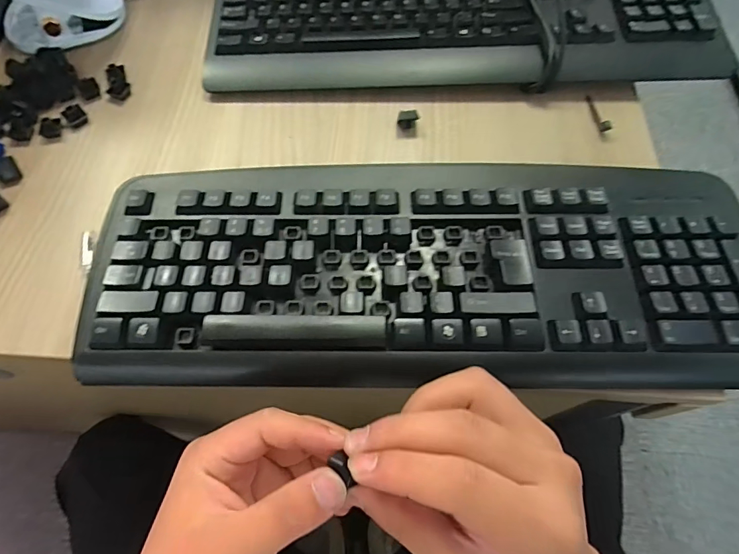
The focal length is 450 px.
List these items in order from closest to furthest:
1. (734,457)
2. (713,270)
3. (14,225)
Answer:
1. (713,270)
2. (14,225)
3. (734,457)

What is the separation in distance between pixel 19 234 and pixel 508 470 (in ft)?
1.215

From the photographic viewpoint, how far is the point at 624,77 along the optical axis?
1.332 ft

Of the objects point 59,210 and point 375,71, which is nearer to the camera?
point 59,210

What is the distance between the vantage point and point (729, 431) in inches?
41.87

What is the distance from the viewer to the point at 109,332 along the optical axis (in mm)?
271

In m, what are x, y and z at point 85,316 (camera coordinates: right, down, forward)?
(-0.187, 0.026, 0.285)

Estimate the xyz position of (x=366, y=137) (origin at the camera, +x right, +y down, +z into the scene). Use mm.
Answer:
(-3, -118, 378)

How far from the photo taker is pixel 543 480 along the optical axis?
0.184 metres

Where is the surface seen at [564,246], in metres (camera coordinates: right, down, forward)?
(0.130, -0.020, 0.305)

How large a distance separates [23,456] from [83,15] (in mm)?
921

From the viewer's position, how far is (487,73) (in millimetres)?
391

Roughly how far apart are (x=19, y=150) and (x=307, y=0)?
28.5 centimetres

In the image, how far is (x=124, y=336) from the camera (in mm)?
273

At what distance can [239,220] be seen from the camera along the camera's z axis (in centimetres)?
31.1

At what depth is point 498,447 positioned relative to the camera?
0.186 meters

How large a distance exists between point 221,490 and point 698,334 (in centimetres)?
28.9

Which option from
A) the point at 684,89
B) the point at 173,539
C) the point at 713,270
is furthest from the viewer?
the point at 684,89

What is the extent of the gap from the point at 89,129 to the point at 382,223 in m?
0.276

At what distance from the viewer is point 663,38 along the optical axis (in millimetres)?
399

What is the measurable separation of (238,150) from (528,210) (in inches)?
9.23

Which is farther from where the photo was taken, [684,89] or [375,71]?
[684,89]

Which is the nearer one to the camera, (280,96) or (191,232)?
(191,232)
